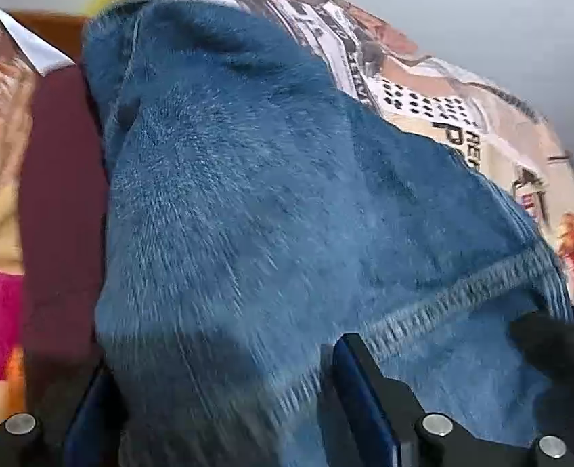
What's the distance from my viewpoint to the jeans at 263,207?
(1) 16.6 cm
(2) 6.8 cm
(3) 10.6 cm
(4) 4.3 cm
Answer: (3)
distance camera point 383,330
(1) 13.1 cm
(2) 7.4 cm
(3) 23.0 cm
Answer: (1)
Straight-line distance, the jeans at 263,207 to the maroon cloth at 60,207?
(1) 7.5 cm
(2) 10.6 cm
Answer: (1)
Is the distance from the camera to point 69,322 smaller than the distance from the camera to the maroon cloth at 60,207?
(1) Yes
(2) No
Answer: (1)
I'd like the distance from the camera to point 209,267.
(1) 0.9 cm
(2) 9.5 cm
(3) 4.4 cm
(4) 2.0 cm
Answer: (2)
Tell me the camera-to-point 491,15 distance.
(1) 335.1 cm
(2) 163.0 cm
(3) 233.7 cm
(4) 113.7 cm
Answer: (4)
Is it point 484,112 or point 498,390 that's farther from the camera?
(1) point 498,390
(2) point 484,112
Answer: (2)
